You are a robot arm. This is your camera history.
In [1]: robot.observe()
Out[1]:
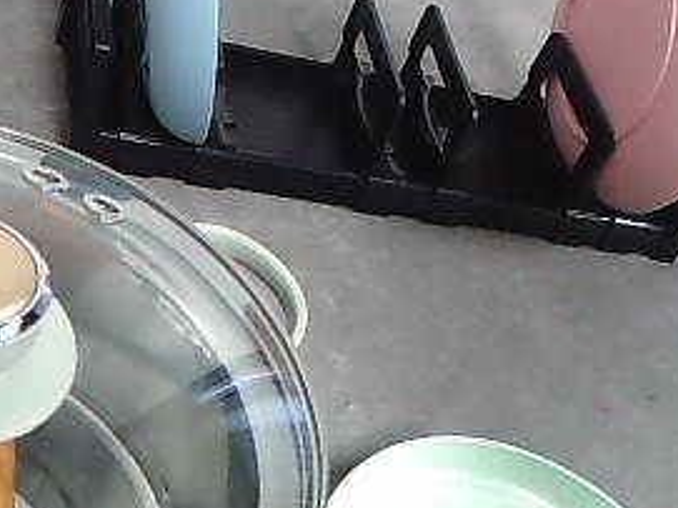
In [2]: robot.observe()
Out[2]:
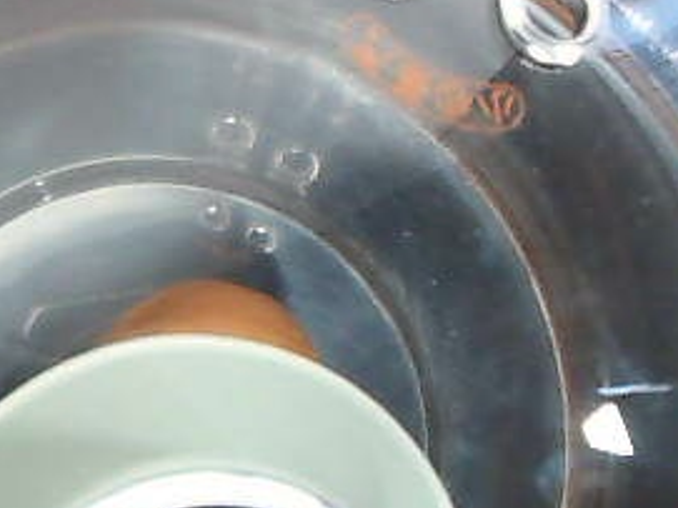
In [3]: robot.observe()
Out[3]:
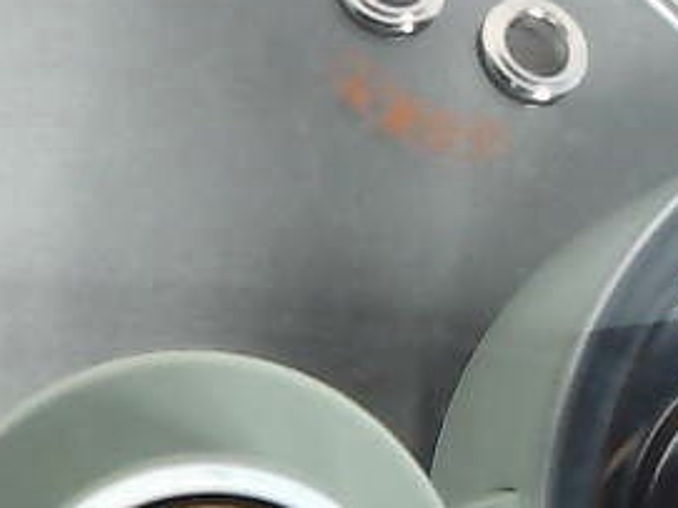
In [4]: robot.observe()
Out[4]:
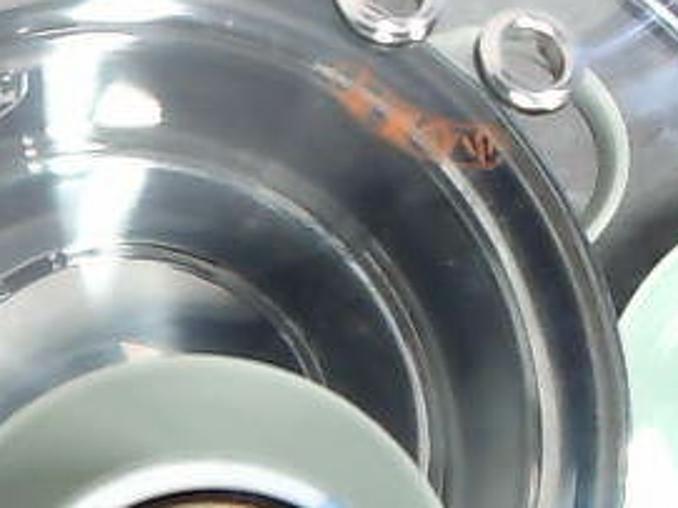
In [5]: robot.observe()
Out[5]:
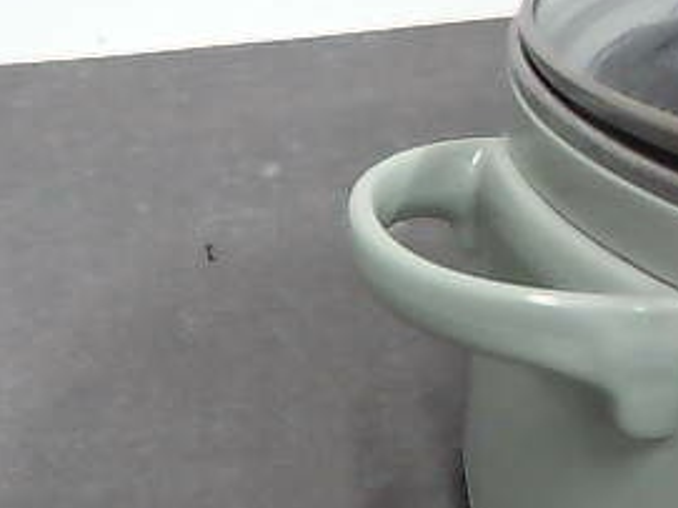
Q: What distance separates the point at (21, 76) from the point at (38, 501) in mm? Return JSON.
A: {"value_mm": 441}
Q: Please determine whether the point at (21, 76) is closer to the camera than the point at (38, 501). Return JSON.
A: {"value": false}
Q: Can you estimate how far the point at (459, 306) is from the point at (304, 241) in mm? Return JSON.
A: {"value_mm": 309}
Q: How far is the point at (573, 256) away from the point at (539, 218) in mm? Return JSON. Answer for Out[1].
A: {"value_mm": 36}
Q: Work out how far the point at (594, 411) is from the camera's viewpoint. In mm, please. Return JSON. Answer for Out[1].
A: {"value_mm": 658}
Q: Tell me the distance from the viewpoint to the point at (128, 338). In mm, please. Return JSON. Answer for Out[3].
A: {"value_mm": 413}
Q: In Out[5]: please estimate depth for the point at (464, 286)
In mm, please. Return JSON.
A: {"value_mm": 185}
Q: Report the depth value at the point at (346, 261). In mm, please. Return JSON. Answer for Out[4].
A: {"value_mm": 316}
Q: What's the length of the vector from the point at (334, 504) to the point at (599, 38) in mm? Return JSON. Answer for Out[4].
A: {"value_mm": 110}
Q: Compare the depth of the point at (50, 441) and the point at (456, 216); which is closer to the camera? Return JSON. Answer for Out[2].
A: {"value": "point at (50, 441)"}
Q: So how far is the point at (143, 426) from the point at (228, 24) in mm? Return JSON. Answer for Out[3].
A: {"value_mm": 343}
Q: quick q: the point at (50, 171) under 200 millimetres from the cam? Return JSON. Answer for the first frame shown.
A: {"value": false}
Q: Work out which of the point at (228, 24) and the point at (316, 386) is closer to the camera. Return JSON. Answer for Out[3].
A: {"value": "point at (316, 386)"}
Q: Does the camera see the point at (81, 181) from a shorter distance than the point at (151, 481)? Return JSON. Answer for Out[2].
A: {"value": false}
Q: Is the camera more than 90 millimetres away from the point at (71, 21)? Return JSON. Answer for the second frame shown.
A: {"value": true}
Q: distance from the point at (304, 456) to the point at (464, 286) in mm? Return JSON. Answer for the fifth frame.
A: {"value_mm": 183}
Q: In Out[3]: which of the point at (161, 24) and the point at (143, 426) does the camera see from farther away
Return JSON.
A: {"value": "point at (161, 24)"}
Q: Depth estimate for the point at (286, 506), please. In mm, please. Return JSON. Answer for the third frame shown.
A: {"value_mm": 110}
